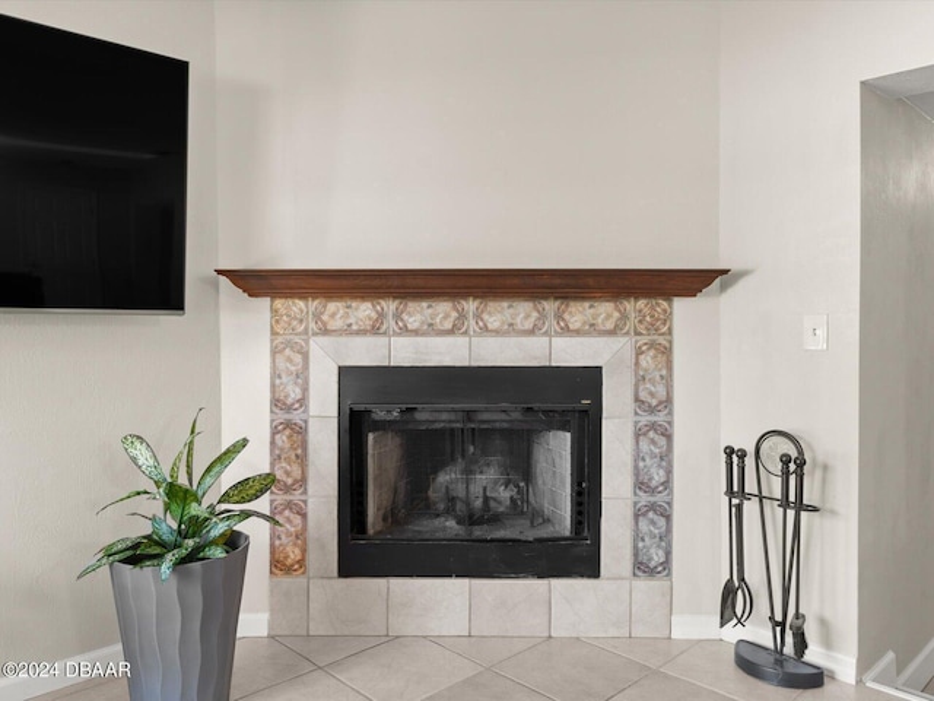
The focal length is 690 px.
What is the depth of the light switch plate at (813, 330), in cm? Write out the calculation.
Opposite edges: (815, 314), (815, 350)
Real span ≈ 11.6 cm
Apparent span = 350 − 314 = 36 px
Depth = focal length × real span / apparent span = 690 × 11.6 / 36 = 222.3 cm
